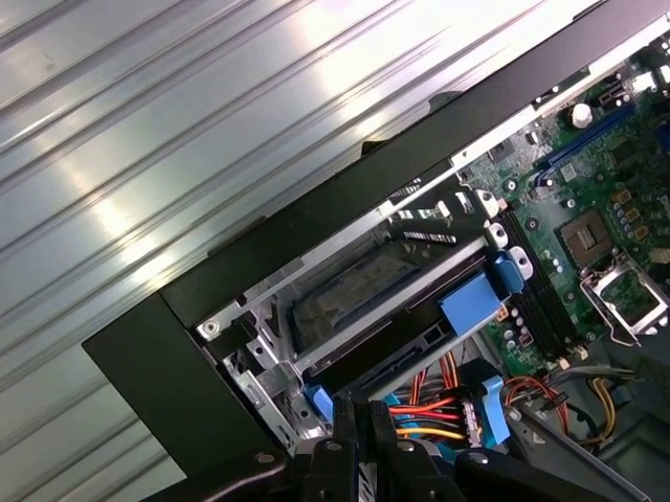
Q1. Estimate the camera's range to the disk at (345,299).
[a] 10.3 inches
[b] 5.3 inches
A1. a

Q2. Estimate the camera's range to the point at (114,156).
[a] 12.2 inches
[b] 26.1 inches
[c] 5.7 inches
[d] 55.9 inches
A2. a

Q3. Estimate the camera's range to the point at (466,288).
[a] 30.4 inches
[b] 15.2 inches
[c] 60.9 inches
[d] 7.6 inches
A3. d

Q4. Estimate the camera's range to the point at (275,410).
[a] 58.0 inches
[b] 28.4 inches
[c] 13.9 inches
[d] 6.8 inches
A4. d

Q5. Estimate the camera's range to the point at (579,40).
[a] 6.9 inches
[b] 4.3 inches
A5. a

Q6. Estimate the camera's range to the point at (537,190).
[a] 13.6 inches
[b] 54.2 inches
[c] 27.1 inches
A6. a

